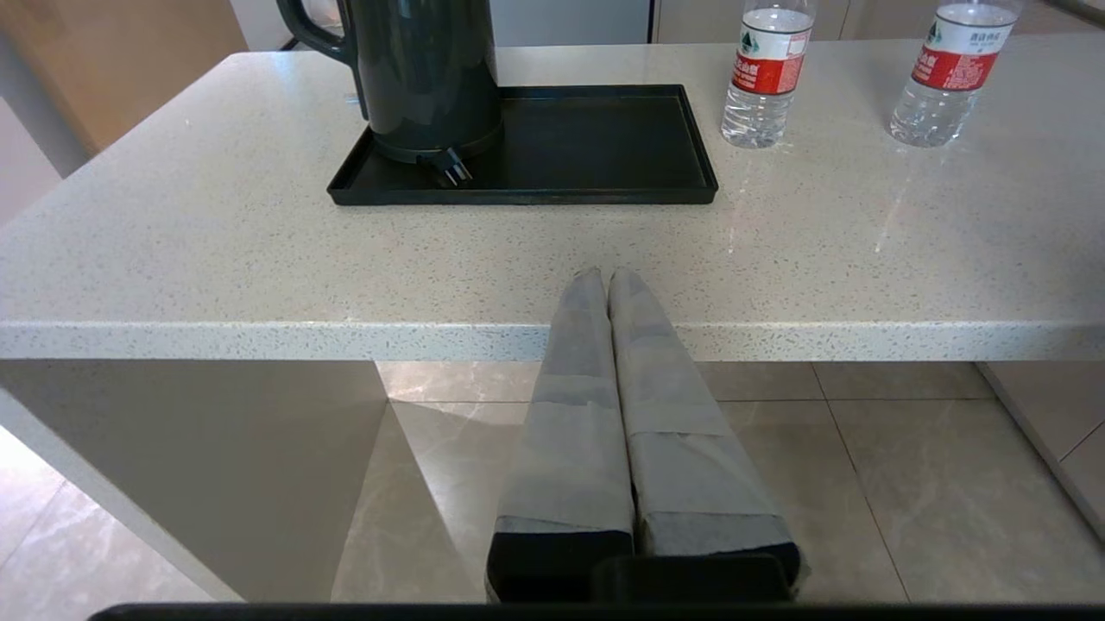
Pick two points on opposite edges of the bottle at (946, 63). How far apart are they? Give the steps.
Physical size ≈ 6.2 cm
Opposite edges: (921, 51), (983, 82)
Apparent size = √((983 - 921)² + (82 - 51)²) = 69 px
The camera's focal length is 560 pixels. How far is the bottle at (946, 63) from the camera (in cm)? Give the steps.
Depth = focal length × physical size / apparent size = 560 × 6.2 / 69 = 50.3 cm
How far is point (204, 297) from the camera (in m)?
0.430
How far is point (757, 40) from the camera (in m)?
0.505
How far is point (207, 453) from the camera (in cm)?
73.4
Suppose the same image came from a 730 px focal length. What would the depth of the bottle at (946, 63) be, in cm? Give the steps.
Depth = focal length × physical size / apparent size = 730 × 6.2 / 69 = 65.6 cm
